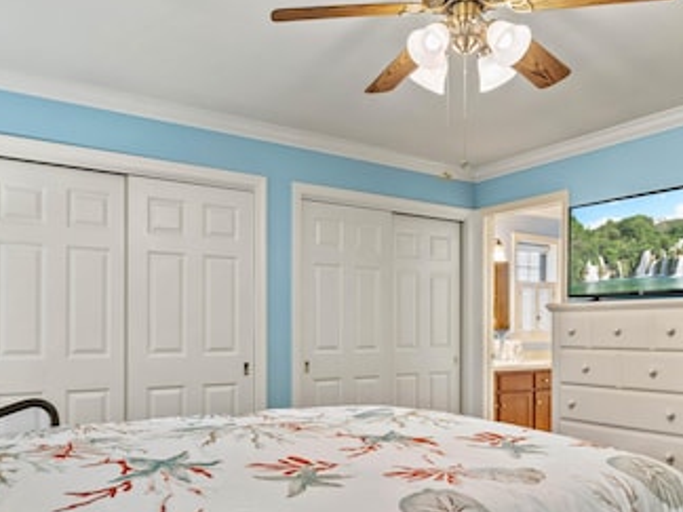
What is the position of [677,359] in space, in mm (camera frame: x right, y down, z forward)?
(1684, 520, 3002)

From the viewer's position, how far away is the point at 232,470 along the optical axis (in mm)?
1398

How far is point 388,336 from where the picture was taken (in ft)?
14.7

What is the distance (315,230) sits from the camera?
167 inches

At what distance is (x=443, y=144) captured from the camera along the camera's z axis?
4.37 metres

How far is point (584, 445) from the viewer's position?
1.69 meters

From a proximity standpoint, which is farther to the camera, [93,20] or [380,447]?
[93,20]

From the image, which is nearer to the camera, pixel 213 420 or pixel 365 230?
pixel 213 420

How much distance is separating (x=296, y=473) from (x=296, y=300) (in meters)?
2.70

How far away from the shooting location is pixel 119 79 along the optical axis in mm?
3402

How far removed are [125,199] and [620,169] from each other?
299 cm

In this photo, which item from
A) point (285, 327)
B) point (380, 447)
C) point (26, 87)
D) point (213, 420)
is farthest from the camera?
point (285, 327)

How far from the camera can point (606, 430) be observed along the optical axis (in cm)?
332

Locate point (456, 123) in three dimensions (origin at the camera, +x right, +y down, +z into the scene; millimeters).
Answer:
(719, -801, 3946)

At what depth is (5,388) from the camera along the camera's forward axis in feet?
10.6

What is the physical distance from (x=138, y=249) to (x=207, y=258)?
15.7 inches

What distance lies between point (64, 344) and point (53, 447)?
1840 mm

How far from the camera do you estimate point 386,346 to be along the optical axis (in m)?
4.45

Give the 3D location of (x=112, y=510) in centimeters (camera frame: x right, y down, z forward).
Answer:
(-40, 45, 110)

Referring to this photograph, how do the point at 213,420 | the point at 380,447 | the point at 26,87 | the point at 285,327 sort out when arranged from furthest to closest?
1. the point at 285,327
2. the point at 26,87
3. the point at 213,420
4. the point at 380,447

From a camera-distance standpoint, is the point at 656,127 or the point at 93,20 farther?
the point at 656,127

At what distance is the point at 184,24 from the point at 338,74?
2.54ft

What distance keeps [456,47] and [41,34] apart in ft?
6.09
